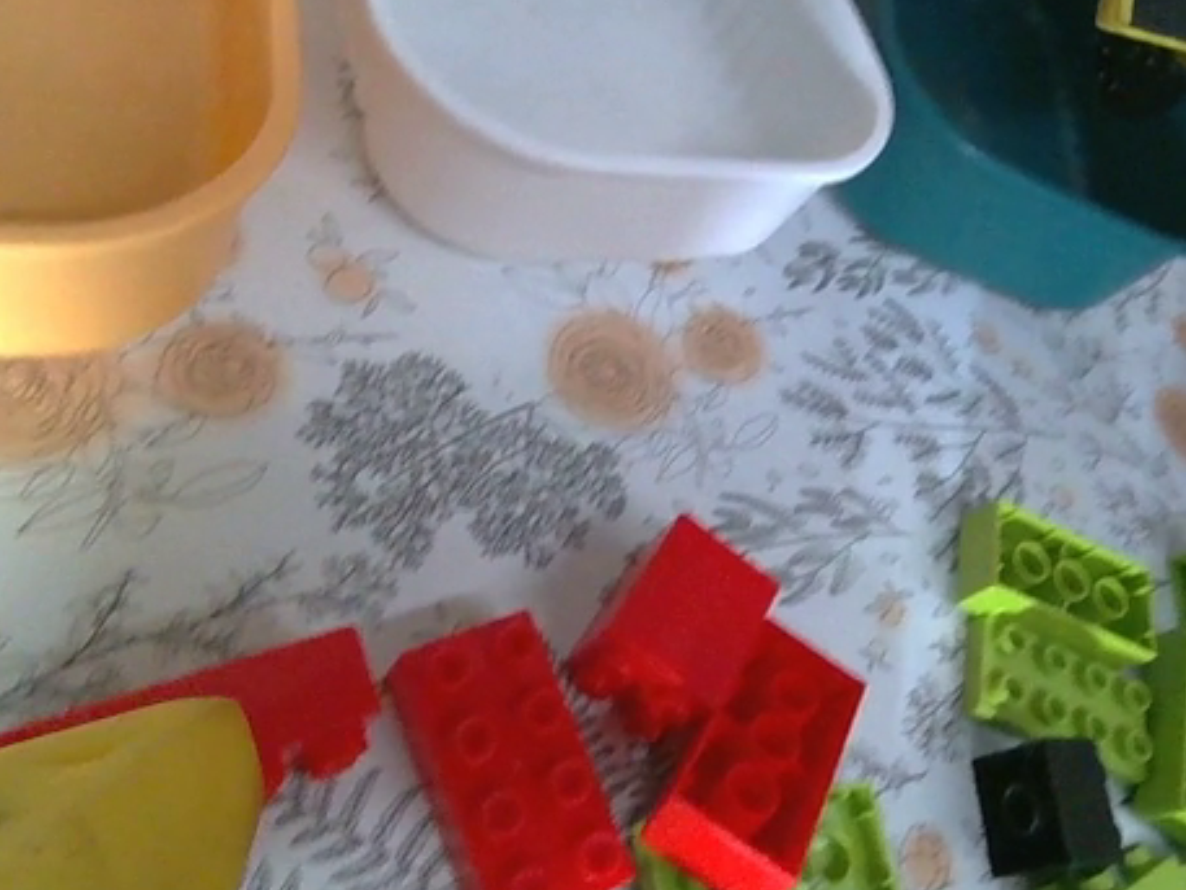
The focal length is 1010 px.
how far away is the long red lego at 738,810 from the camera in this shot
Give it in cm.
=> roughly 21.6 cm
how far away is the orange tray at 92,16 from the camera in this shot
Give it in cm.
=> roughly 27.7 cm
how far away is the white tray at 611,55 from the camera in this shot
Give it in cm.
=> roughly 36.8 cm
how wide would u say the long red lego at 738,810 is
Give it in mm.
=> roughly 32 mm
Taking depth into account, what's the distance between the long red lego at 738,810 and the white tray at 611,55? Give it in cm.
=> roughly 26.3 cm
